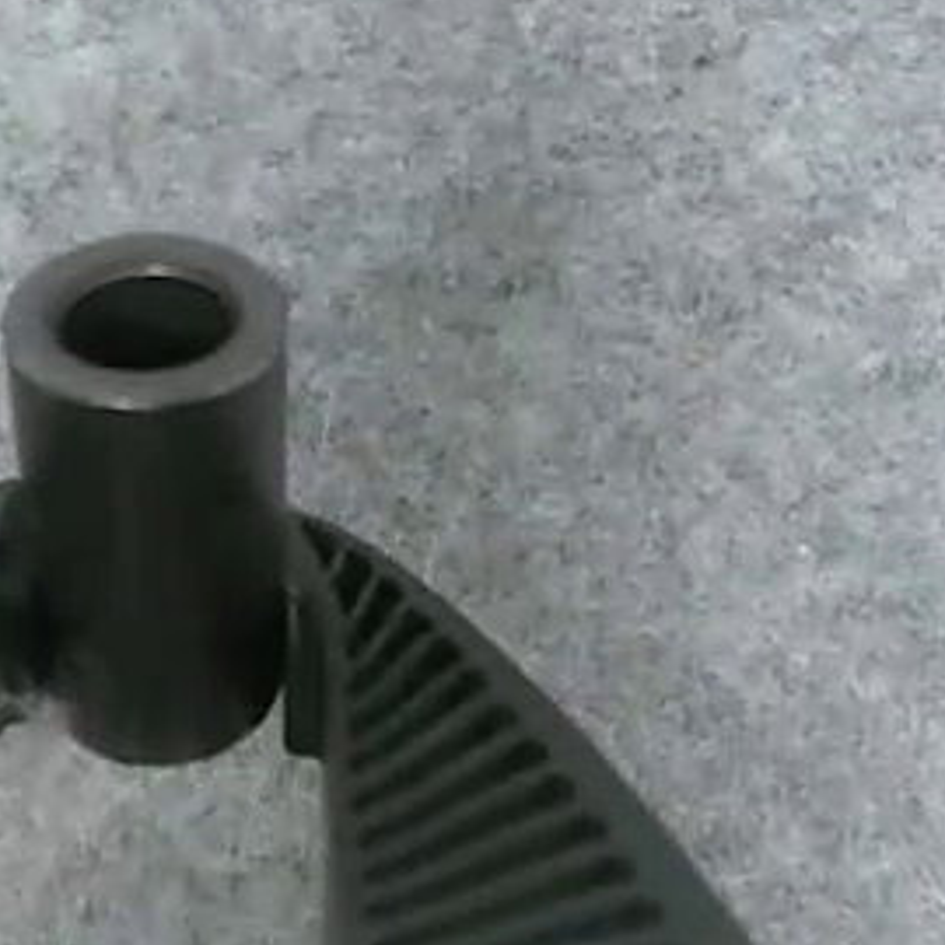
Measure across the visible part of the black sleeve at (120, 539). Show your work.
Physical size ≈ 4.2 cm
Opposite edges: (120, 236), (120, 761)
Size in pixels = 761 - 236 = 525 px
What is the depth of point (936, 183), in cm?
26.6
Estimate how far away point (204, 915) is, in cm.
22.3
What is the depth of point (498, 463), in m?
0.25
